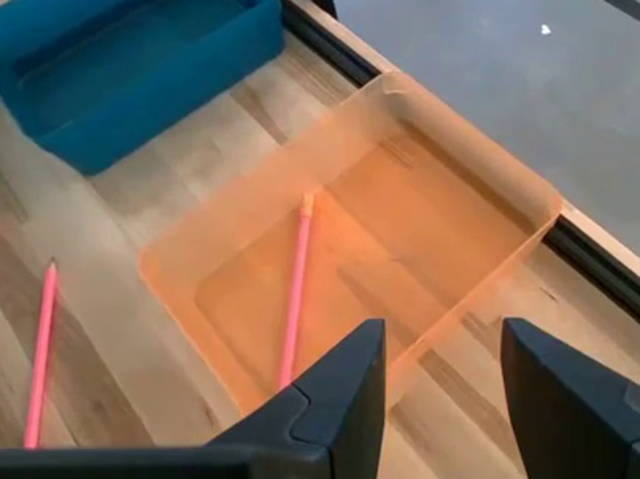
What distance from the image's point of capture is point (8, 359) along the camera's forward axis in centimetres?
44.4

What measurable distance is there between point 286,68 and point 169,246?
0.245 m

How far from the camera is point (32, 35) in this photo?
0.574 metres

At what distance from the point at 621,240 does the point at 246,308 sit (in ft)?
4.041

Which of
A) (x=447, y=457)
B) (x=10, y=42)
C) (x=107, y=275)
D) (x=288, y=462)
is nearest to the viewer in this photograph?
(x=288, y=462)

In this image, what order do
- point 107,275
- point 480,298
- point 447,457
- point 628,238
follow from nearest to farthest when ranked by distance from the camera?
point 447,457, point 480,298, point 107,275, point 628,238

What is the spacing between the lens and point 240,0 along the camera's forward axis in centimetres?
58.7

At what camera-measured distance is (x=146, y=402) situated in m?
0.404

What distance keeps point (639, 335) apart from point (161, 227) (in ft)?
1.324

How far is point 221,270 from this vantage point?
1.461 ft

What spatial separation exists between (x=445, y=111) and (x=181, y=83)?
25.0cm

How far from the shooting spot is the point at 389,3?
1.911 m

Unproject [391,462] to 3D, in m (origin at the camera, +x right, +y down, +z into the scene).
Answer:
(0.049, 0.154, 0.346)

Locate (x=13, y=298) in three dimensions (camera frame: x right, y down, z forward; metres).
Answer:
(-0.252, 0.050, 0.470)

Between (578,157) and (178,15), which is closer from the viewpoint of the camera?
(178,15)

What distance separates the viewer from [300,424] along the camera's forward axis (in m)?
0.063

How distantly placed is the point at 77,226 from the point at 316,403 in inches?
18.86

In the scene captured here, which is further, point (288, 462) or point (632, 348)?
point (632, 348)

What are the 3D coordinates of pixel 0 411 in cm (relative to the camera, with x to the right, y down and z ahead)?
(-23.7, 13.0, 42.3)

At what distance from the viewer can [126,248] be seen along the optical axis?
0.474 meters

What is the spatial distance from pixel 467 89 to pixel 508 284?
140.2 centimetres

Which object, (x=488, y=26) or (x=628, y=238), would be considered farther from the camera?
(x=488, y=26)

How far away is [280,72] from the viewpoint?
54.3cm
